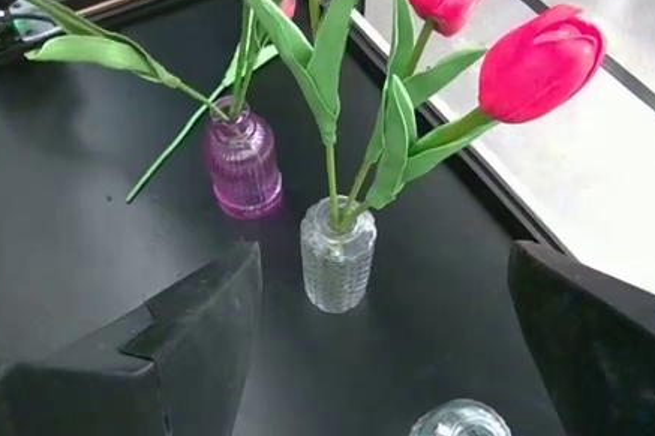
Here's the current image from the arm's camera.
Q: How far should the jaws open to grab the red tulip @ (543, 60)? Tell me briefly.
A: Best guess: 1 inch.
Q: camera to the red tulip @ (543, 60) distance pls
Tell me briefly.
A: Its depth is about 6 inches.
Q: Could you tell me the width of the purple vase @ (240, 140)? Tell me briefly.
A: Somewhere near 2 inches.
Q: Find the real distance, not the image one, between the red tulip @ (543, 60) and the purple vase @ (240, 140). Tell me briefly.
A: My estimate is 11 inches.
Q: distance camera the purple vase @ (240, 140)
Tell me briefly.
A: 16 inches, roughly.
